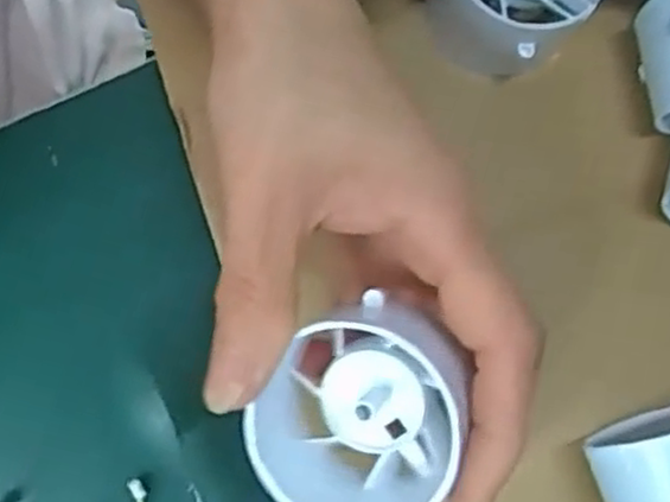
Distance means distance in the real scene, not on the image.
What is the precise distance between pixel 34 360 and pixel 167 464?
56 mm

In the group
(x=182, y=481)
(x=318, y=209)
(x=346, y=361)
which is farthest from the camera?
(x=182, y=481)

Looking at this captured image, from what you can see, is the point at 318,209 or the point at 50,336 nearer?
the point at 318,209

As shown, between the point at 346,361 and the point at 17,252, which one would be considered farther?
the point at 17,252

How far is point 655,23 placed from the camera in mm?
251

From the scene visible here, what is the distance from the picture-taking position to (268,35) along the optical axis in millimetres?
199

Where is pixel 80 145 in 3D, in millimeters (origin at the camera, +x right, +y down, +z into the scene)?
(-87, -36, 280)

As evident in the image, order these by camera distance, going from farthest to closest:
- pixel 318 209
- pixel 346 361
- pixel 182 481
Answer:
pixel 182 481, pixel 346 361, pixel 318 209

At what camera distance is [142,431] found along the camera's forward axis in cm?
26.4

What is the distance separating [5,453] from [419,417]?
0.14 m

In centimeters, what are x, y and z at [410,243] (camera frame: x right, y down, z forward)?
(1.7, -0.2, 19.3)

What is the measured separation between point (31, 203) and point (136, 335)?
58mm

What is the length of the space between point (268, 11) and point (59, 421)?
14.8cm

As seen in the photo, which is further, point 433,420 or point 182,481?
point 182,481

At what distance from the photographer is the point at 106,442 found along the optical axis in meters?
0.26

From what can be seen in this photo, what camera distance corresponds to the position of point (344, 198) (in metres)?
0.19

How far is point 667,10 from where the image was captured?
248 millimetres

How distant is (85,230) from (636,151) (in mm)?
183

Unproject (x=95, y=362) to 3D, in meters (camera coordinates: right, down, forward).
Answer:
(-0.078, 0.036, 0.271)

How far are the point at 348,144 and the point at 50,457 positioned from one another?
14.6cm

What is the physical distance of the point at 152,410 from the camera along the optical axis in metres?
0.27

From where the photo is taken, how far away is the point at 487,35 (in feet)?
0.84

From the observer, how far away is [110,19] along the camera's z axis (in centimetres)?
47.3
